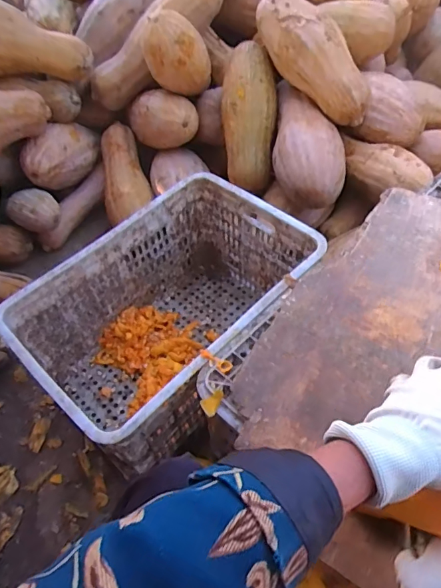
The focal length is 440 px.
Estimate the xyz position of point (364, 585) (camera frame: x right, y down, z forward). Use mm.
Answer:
(158, 318, 482)

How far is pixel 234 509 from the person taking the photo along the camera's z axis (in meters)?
0.27

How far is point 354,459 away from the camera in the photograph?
30.5 cm

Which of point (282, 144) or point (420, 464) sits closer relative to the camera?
point (420, 464)

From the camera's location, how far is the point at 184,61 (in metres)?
0.96

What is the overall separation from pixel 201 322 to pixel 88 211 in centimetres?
48.0

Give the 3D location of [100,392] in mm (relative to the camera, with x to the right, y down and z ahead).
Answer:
(-253, 209, 925)

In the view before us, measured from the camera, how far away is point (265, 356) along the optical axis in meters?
0.64

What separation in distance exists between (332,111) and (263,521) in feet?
3.03

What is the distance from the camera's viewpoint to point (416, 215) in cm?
79.1

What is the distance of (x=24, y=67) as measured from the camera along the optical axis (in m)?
1.03

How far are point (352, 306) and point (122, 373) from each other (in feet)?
1.68

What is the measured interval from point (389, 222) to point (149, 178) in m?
0.66

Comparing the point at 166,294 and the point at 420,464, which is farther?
the point at 166,294

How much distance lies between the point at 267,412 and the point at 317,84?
0.73m

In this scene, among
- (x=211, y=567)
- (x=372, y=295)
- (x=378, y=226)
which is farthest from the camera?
(x=378, y=226)

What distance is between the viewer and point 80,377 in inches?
37.64

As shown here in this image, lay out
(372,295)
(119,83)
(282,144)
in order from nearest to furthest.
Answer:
(372,295), (282,144), (119,83)

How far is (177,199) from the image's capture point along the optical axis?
928 millimetres

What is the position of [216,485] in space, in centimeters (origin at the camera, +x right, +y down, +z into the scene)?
(-0.3, 12.4, 28.5)

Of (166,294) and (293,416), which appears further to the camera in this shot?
(166,294)

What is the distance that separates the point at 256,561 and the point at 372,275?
54.0 cm

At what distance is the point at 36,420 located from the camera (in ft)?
2.99
